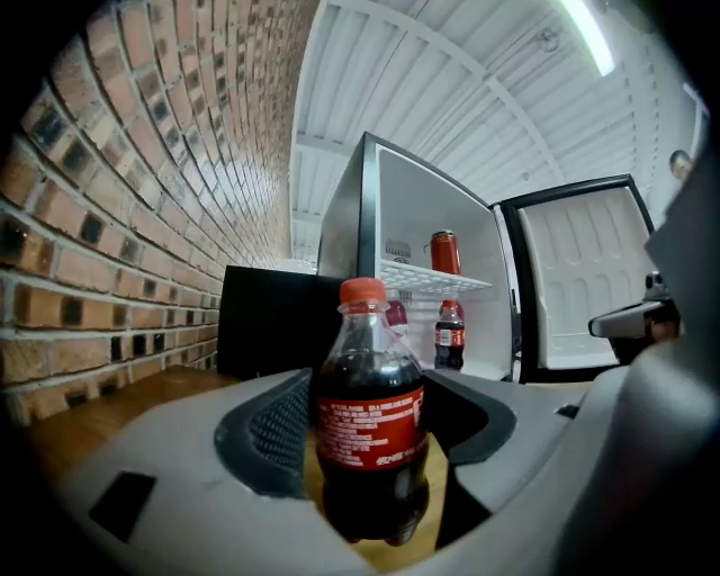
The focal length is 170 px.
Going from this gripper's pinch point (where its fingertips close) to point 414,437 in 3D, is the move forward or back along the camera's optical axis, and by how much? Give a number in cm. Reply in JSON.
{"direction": "back", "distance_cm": 2.9}

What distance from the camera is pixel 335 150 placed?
1.607 m

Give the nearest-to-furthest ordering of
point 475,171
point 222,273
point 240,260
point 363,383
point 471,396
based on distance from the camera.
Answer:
point 471,396 → point 363,383 → point 222,273 → point 240,260 → point 475,171

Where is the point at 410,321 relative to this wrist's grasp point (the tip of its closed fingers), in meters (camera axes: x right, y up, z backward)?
(0.124, -0.044, -0.343)

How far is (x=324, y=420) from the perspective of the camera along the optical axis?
0.287 ft

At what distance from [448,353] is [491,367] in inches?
6.64

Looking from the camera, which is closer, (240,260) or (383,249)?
(383,249)

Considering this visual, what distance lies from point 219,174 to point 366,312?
69.3 cm

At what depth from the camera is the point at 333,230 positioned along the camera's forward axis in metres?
0.298

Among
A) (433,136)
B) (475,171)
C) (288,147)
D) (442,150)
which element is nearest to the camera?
(288,147)

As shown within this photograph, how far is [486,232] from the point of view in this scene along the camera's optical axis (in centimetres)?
39.6

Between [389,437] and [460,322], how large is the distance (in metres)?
0.302

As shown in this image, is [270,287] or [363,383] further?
[270,287]

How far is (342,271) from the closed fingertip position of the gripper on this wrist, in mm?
139

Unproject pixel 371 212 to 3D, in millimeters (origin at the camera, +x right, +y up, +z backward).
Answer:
(12, 92, -201)

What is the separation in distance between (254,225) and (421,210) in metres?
0.993

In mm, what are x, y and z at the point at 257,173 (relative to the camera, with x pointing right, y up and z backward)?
(-568, 607, -733)

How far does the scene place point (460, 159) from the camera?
64.40 inches

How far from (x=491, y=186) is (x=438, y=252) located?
2.745 m

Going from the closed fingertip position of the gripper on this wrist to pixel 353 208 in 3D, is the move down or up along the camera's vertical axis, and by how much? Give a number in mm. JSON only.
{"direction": "up", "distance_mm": 156}

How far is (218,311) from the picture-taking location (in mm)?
595

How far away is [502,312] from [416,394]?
0.401 metres

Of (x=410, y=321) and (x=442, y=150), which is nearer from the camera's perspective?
(x=410, y=321)

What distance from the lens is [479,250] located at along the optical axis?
0.412 metres

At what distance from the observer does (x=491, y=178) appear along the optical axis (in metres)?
1.806

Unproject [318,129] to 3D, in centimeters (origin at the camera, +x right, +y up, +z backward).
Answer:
(-46.2, 167.4, -140.7)

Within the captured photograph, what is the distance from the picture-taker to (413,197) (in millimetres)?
351
